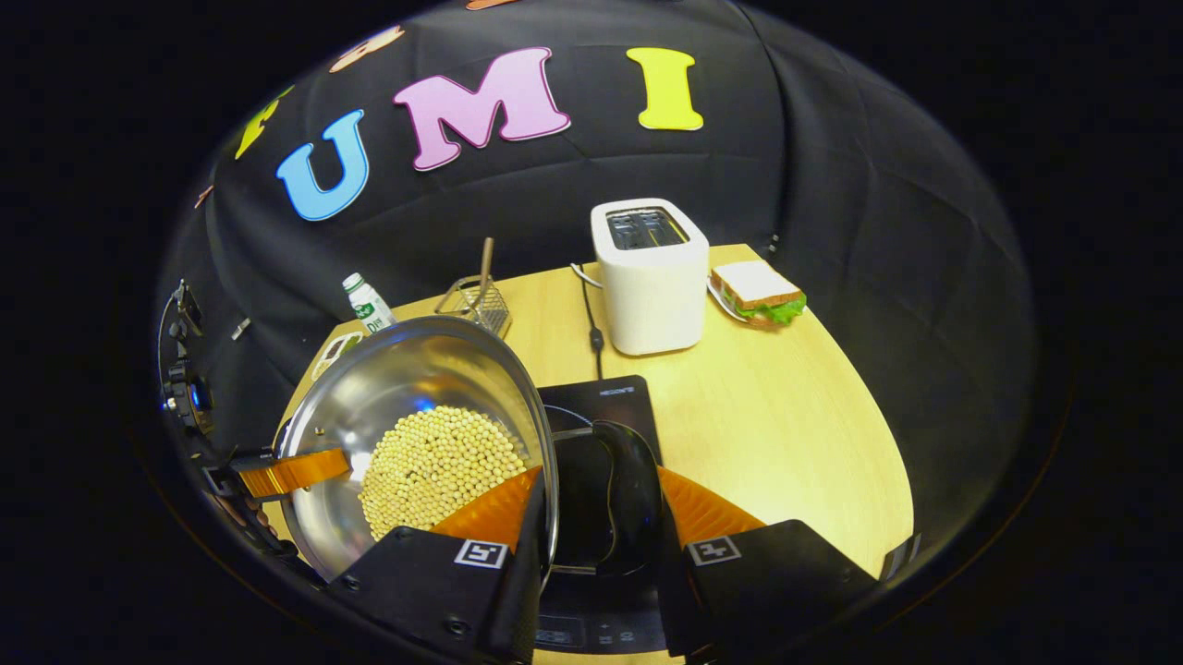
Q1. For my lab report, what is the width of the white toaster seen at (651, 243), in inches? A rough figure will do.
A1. 5 in.

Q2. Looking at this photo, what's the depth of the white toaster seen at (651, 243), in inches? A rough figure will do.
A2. 12 in.

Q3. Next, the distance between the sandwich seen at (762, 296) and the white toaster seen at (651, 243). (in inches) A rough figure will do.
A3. 7 in.

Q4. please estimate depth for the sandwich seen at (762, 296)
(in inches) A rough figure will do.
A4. 14 in.

